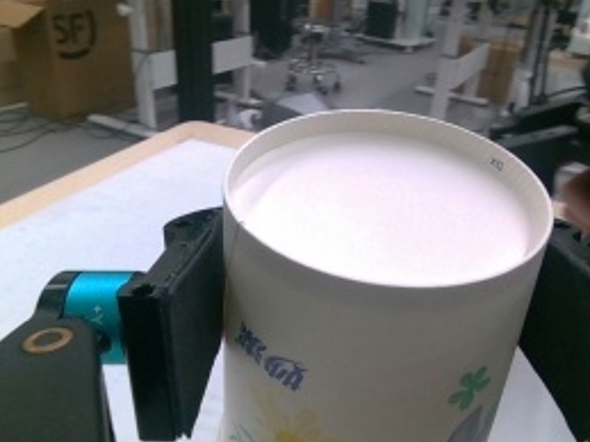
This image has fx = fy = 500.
Query: What's the depth of pixel column 48, row 62 in this frame?
Result: Somewhere near 235 cm.
Query: What is the true 3D distance from pixel column 392, row 23 to pixel column 392, row 105?
Result: Around 217 cm, point to point.
Query: Distance of pixel column 244, row 105 from the lens?
Result: The camera is 271 cm from pixel column 244, row 105.
Query: Of pixel column 165, row 197 and pixel column 7, row 297, which has the smaller depth?
Result: Pixel column 7, row 297, I think.
Query: Pixel column 21, row 151 closer than pixel column 392, row 23? Reply YES or NO.
Result: YES.
